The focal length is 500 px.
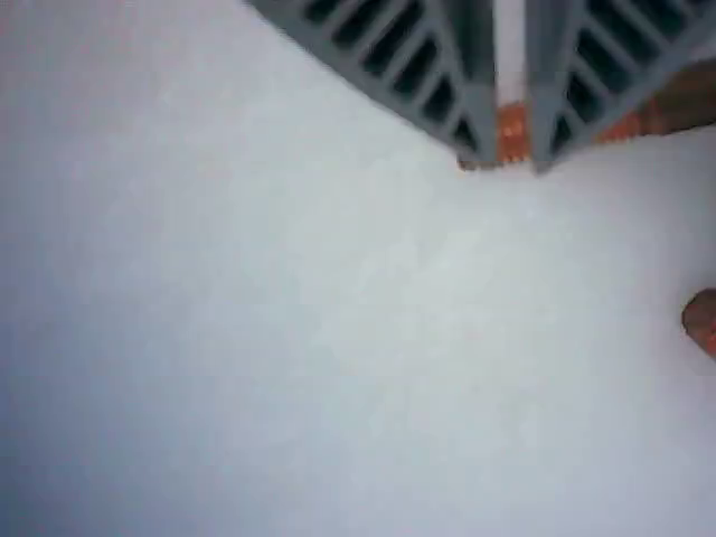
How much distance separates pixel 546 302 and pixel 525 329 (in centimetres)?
1.3

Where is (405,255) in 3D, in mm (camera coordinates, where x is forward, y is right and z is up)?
(194, 18, 5)

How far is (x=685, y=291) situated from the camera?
0.571 feet

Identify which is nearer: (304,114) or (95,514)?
(95,514)

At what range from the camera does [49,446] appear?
179mm

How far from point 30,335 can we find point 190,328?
0.219 feet

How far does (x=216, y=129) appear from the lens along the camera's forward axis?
0.235 metres

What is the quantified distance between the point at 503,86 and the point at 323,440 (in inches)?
6.04

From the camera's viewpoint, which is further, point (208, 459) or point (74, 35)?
point (74, 35)

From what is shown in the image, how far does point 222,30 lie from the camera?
0.836 ft

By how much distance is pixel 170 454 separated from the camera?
172mm

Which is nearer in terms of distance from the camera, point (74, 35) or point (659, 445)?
point (659, 445)

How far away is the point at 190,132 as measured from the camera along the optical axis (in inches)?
9.31

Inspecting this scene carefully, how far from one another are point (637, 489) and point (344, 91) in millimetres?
192

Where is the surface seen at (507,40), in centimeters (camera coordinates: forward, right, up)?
(21.1, 6.2, 9.5)

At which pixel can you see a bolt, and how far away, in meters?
(511,129), 0.178 meters

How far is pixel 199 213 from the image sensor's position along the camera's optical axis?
0.217m

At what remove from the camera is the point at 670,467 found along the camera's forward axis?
0.151 meters
